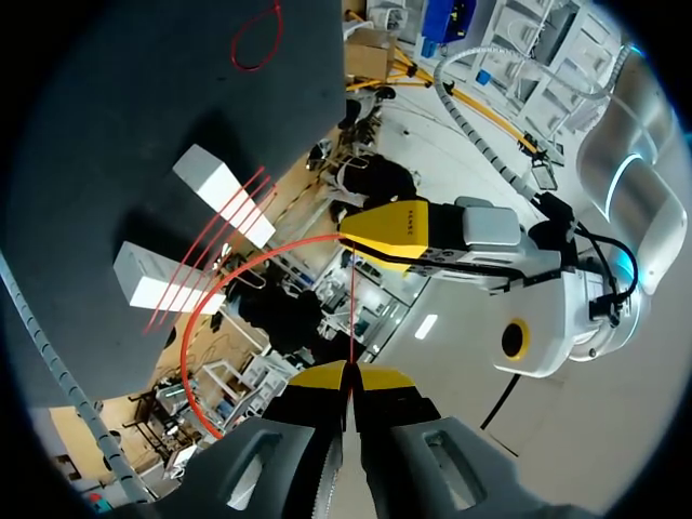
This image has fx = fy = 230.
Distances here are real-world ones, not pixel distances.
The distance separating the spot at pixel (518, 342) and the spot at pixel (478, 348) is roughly 279cm.
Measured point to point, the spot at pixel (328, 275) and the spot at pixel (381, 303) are 442cm apart.
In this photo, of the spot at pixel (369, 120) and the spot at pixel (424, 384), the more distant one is the spot at pixel (424, 384).
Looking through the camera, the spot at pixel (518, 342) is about 11cm away.
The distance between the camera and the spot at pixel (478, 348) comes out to 232cm.
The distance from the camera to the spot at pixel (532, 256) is 9cm.
